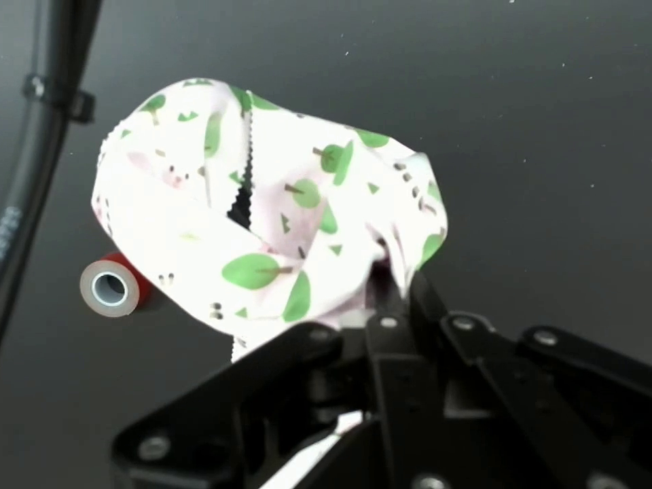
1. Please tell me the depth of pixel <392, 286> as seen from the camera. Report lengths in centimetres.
15.4 centimetres
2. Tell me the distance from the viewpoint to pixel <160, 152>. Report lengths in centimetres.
18.5 centimetres
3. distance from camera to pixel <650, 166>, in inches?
15.5 inches
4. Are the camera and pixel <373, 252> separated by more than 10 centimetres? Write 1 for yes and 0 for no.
1
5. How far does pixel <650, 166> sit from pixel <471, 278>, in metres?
0.159 metres
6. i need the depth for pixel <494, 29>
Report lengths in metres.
0.371 metres
